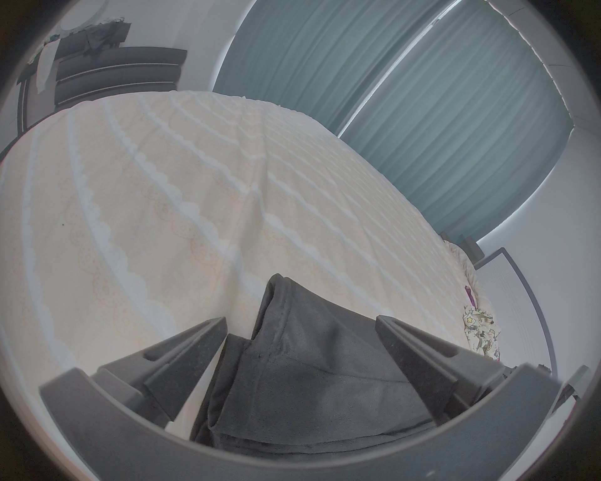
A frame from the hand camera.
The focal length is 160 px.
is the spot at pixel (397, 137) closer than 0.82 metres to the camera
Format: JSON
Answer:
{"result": false}
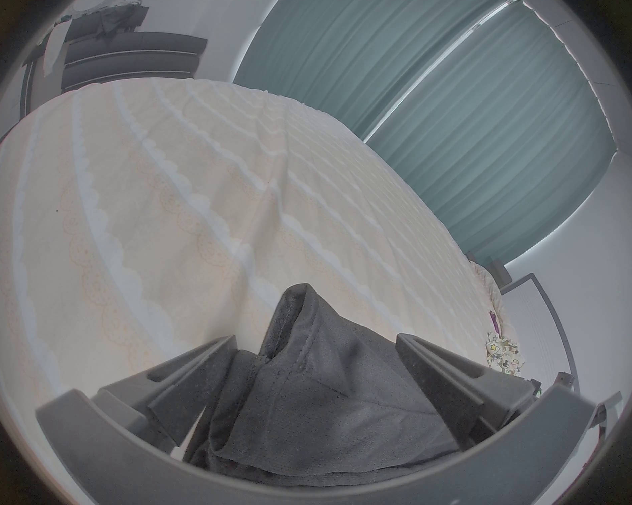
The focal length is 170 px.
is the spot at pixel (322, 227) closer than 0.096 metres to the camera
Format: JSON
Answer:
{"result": false}
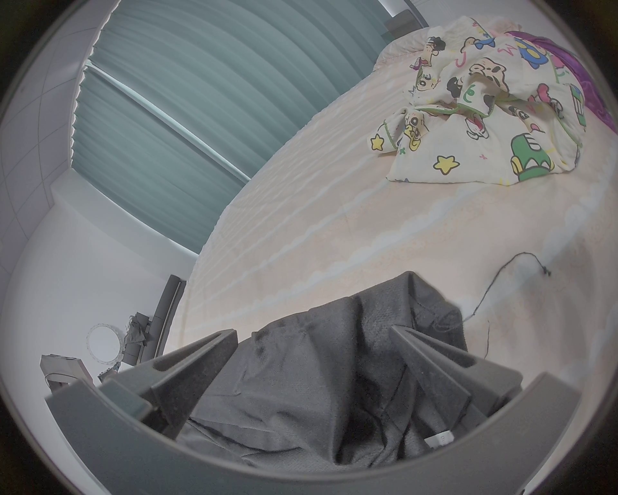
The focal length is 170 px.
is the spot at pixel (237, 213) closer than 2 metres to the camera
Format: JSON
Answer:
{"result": true}
